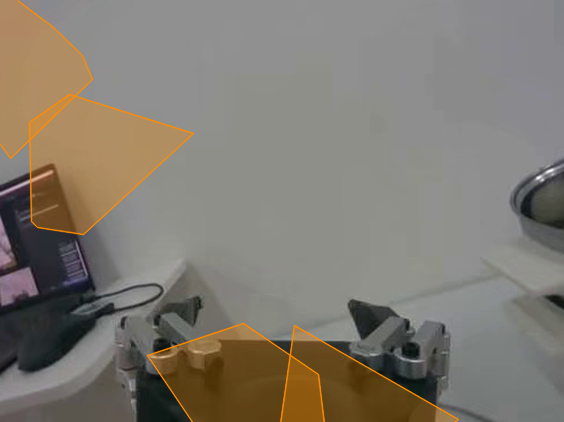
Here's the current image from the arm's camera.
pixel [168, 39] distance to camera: 64.7 cm
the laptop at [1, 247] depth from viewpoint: 72.1 cm
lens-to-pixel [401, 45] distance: 61.4 cm
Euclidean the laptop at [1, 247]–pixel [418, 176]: 80.6 cm
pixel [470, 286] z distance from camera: 66.7 cm
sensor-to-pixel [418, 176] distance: 65.3 cm
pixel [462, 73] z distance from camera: 61.4 cm
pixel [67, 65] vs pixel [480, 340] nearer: Pixel [480, 340]
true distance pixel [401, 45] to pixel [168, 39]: 39.2 cm
